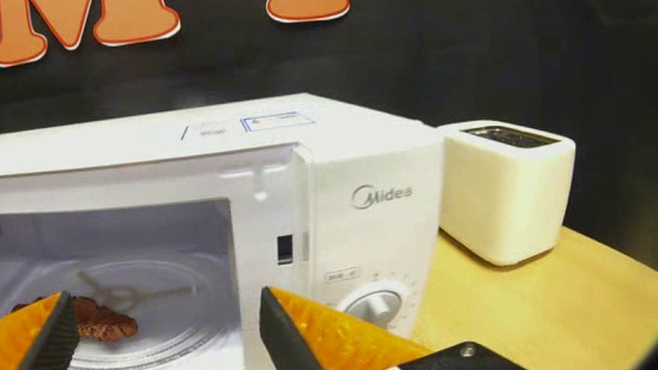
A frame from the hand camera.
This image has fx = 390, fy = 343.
Q: Checking: how far is the white microwave near 349,165 from my camera right now (cm)? Format: JSON
A: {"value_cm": 19.8}
Q: quick q: the spot at 330,12 under 24 cm from the cam? Format: JSON
A: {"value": false}
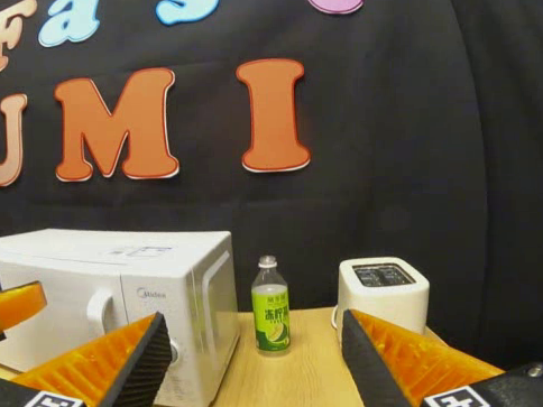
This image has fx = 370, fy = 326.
Q: Checking: how far is the microwave near 116,295 from my camera right now (cm)? Format: JSON
A: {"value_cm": 36.7}
Q: quick q: the white appliance near 383,294 under 30 cm from the cam? Format: JSON
A: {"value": false}
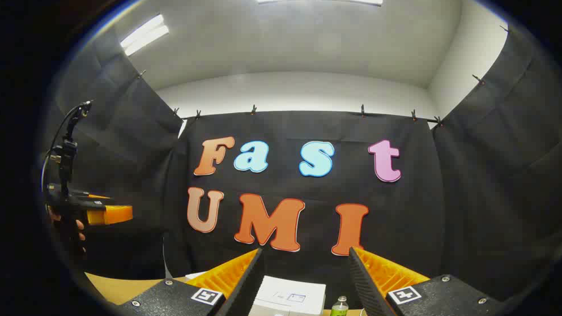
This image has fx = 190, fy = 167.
Q: Checking: how far is the spot at 265,75 from my camera right now (cm)? Format: JSON
A: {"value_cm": 246.9}
Q: quick q: the spot at 239,127 under 55 cm from the cam? Format: JSON
A: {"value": false}
